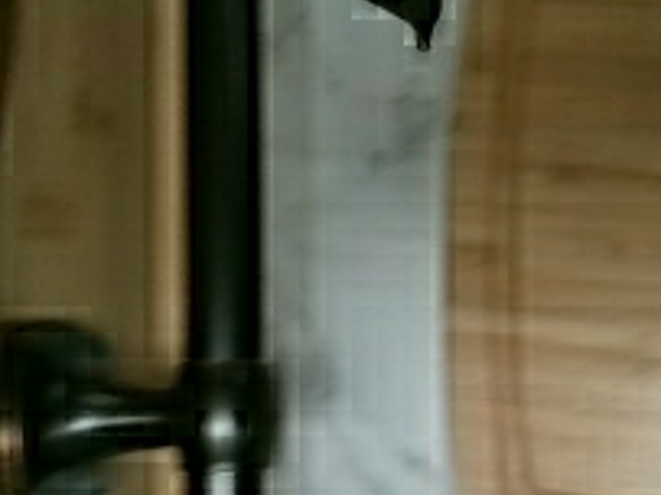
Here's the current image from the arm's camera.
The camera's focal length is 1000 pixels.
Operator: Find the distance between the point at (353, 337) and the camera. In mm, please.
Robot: Depth: 349 mm.
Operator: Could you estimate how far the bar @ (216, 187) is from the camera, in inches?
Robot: I'd say 10.8 in.
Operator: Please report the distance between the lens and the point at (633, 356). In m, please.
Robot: About 0.302 m from the camera.
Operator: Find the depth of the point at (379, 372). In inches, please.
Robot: That's 13.6 in.
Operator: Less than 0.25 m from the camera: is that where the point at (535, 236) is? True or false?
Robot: False.
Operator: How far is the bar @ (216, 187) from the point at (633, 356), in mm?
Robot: Approximately 136 mm.
